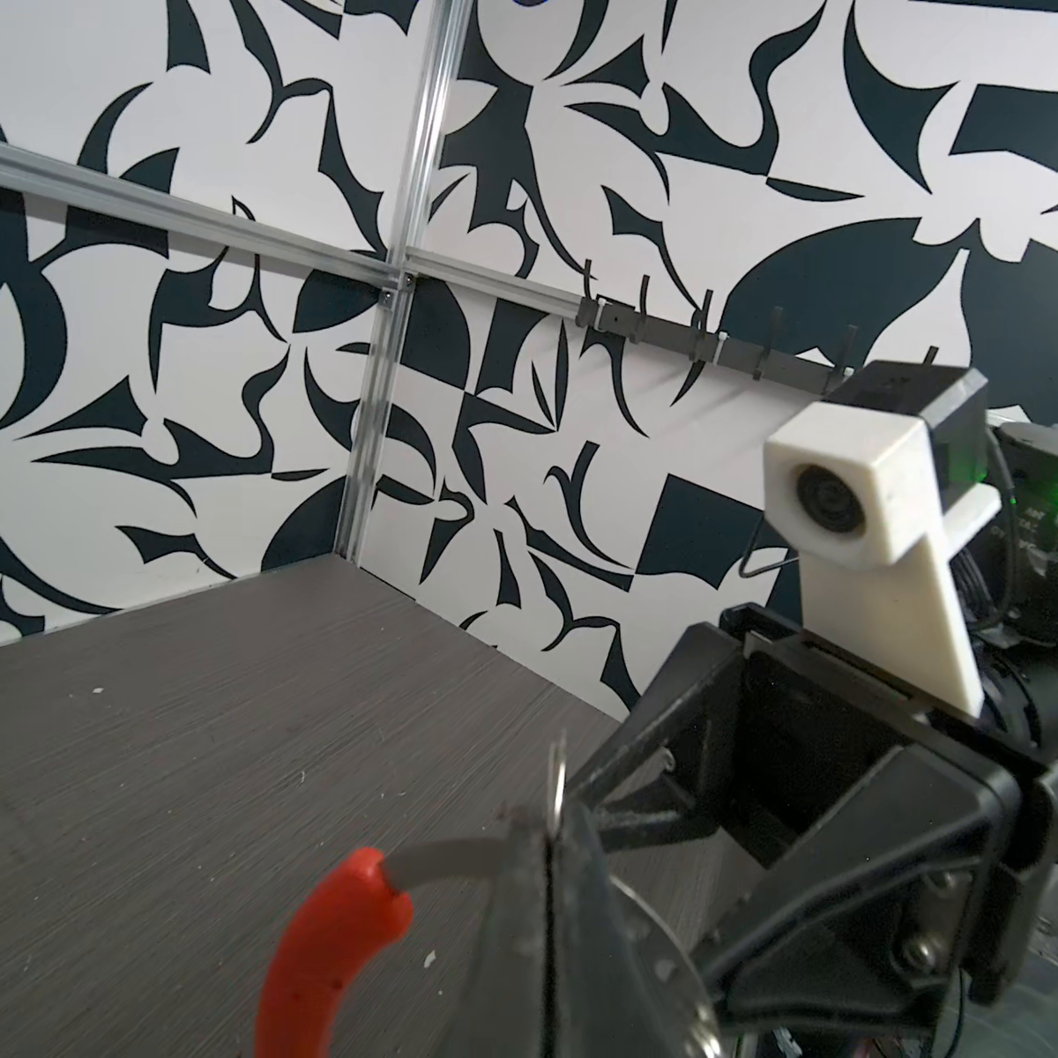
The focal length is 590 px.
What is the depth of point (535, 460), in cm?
84.1
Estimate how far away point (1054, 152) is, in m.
0.562
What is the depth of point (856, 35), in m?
0.618
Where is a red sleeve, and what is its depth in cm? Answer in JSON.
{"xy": [319, 944], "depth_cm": 11.1}
